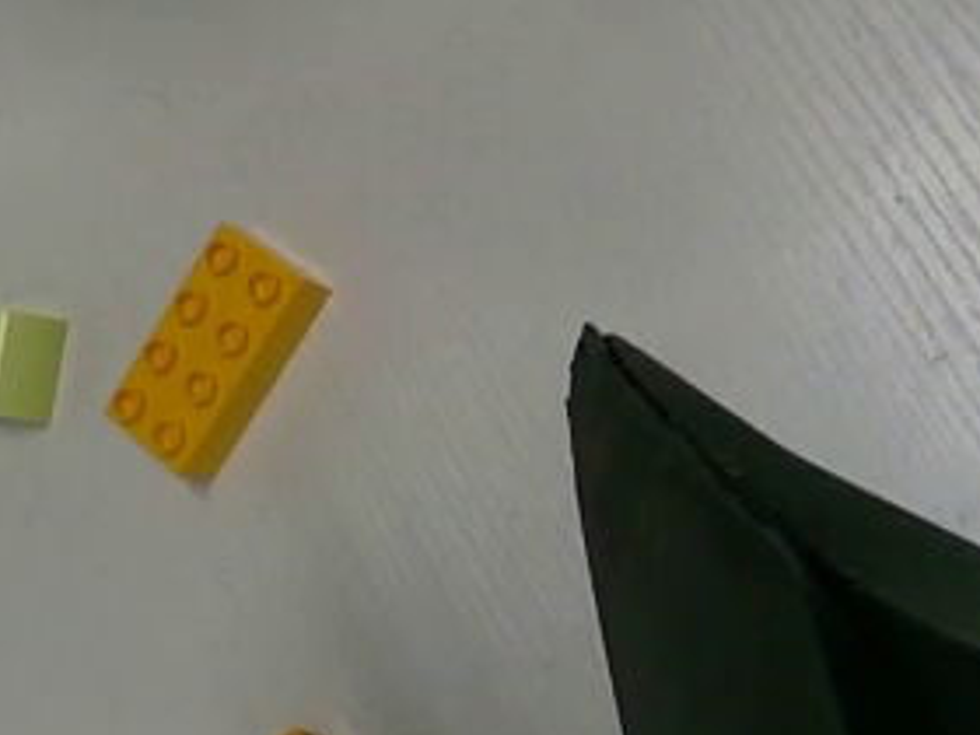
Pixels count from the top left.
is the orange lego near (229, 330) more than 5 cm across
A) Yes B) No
B) No
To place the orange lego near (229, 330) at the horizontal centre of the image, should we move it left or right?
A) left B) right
B) right
